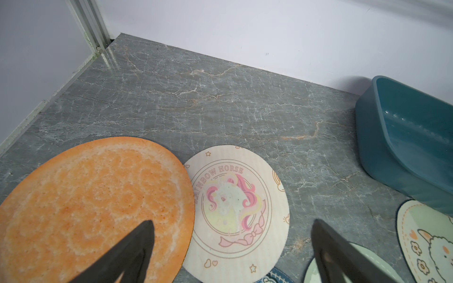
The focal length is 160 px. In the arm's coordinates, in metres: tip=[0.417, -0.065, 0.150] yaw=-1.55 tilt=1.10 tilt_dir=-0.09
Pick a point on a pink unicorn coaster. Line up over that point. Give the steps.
Pink unicorn coaster: pixel (241, 227)
Going straight down, the gripper lands at: (207, 245)
Gap right in the image: about 0.045 m
Gap up in the image: about 0.019 m
Image right, in the arm's axes = (cos(yaw), sin(yaw)) = (cos(-1.55), sin(-1.55)) = (0.021, -1.000)
Image up, in the arm's axes = (-sin(yaw), cos(yaw)) = (1.000, 0.021)
Move = gap right * image right + gap up * image up = 0.045 * (0.021, -1.000) + 0.019 * (1.000, 0.021) = (0.020, -0.045) m
Target = tip + move = (0.417, -0.065) + (0.020, -0.045) = (0.437, -0.110) m
Length of the move = sqrt(0.020^2 + (-0.045)^2) = 0.049 m
Lined up before moving (within 0.02 m)? 0.049 >= 0.02, so no
